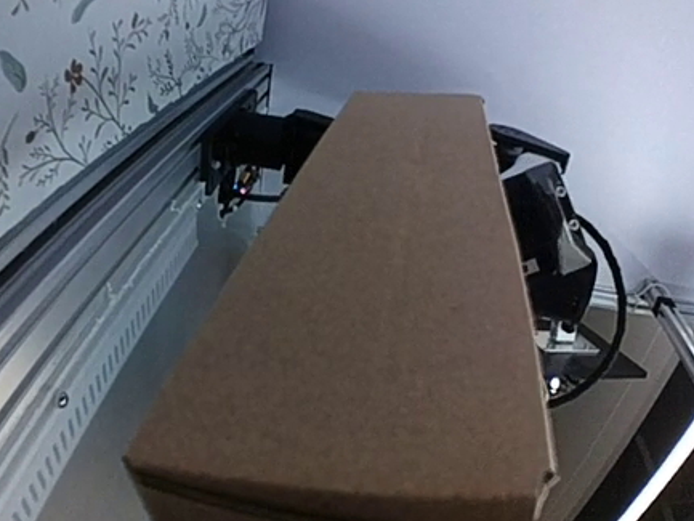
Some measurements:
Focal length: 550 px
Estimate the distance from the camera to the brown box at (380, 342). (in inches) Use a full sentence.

The camera sees the brown box at (380, 342) at a depth of 2.9 inches.

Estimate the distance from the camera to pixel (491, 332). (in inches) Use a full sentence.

The camera sees pixel (491, 332) at a depth of 3.0 inches.

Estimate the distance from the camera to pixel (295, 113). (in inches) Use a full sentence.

The camera sees pixel (295, 113) at a depth of 23.1 inches.

